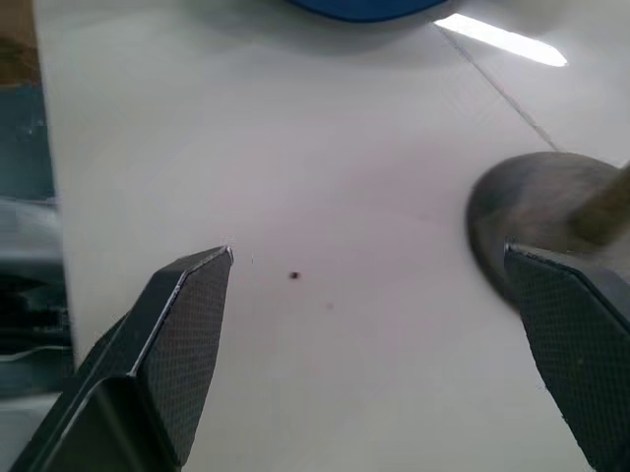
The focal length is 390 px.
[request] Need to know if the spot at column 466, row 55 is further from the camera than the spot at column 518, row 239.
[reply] Yes
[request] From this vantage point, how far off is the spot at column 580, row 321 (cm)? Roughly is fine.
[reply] 7
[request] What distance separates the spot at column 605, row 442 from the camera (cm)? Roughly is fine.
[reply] 7
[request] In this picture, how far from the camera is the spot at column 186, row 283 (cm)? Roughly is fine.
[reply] 7
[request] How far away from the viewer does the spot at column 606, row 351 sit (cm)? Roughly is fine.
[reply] 7
